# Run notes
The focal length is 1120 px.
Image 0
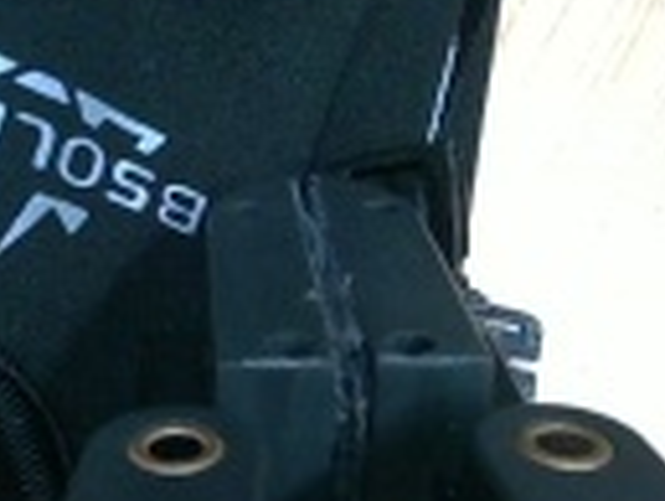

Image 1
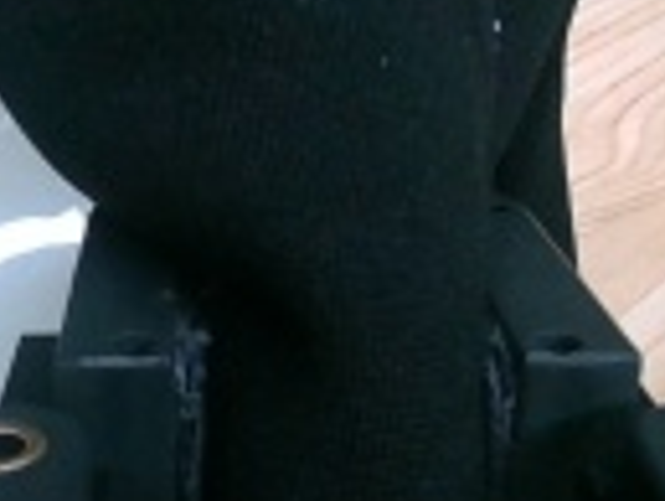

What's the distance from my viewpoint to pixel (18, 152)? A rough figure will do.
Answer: around 0.26 meters
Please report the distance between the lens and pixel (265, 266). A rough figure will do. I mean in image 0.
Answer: around 0.09 meters
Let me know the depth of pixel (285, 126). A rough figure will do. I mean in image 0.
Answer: around 0.11 meters
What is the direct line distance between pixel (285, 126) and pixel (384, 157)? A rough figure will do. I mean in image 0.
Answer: around 0.01 meters
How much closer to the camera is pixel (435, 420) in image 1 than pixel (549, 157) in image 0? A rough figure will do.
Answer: 0.05 meters
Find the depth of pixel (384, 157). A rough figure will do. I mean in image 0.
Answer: around 0.11 meters
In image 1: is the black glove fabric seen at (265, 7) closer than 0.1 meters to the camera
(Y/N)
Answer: Y
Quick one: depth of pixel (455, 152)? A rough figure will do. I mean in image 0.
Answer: around 0.13 meters
